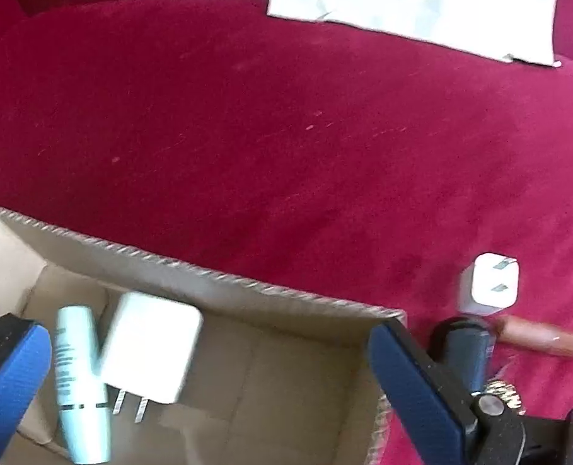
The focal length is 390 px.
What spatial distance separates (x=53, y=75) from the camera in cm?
29.9

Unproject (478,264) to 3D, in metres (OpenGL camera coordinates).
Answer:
(0.107, -0.018, -0.195)

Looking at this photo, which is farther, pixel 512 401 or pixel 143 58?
pixel 143 58

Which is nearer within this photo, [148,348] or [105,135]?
[148,348]

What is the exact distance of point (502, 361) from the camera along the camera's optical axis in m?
0.197

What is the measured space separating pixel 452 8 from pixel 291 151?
0.233m

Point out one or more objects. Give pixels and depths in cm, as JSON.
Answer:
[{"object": "tube", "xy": [79, 395], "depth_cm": 16.0}]

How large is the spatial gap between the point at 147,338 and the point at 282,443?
3.43 inches

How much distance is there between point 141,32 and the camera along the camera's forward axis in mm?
322

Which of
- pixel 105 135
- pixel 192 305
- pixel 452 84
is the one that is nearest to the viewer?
pixel 192 305

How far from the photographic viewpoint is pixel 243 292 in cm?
15.6

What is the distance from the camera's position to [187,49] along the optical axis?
1.001 ft

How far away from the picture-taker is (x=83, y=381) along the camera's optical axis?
0.165m

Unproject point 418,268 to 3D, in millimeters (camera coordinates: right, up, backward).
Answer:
(80, -22, -221)

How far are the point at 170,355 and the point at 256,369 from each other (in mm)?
47

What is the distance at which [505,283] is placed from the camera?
18.7cm

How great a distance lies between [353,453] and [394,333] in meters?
0.075

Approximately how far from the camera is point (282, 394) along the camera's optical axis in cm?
18.8
